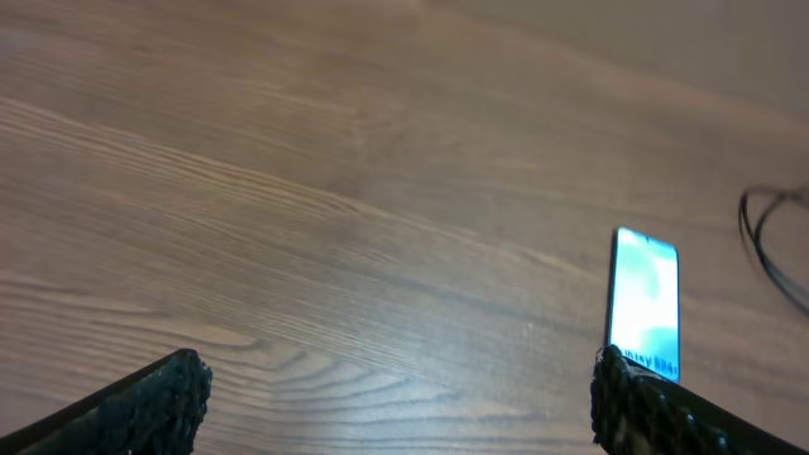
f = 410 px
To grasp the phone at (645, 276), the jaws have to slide right.
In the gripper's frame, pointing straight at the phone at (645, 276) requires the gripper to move down.
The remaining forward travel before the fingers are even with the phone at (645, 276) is 12.2 inches.
